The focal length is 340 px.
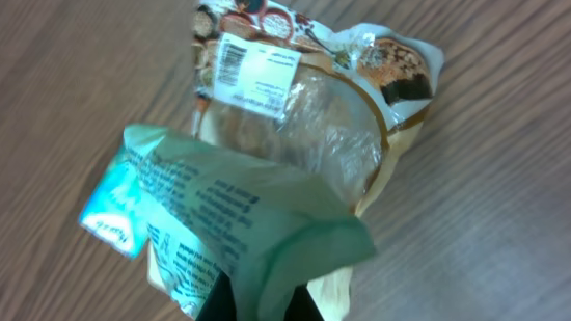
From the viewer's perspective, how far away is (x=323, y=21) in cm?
21.6

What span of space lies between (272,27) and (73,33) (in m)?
0.15

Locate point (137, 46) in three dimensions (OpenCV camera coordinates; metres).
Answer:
(-0.104, -0.080, 0.233)

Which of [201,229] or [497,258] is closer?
[201,229]

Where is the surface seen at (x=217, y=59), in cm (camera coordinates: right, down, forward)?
(-4.2, -6.2, 20.5)

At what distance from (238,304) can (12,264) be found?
0.33 m

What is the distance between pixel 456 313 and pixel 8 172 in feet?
1.21

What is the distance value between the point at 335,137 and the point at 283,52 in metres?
0.06

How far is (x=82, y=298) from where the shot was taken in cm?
28.6

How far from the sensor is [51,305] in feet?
0.96

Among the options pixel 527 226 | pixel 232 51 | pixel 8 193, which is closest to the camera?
pixel 232 51

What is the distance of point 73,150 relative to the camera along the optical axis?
25.6 centimetres

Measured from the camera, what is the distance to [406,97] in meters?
0.20

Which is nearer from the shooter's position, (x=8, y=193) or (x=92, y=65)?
(x=92, y=65)

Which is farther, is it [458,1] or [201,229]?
[458,1]

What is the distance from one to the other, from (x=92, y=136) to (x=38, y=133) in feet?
0.16

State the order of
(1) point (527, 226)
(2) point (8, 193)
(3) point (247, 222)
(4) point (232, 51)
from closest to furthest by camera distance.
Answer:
(3) point (247, 222)
(4) point (232, 51)
(1) point (527, 226)
(2) point (8, 193)

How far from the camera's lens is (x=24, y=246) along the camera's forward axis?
0.28m

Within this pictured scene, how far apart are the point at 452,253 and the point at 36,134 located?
0.33 m

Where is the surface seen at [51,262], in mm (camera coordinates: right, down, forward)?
(-204, 89, 282)

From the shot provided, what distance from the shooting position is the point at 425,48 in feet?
0.64

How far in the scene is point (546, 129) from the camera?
8.45 inches

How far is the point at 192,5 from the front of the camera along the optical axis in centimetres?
22.3
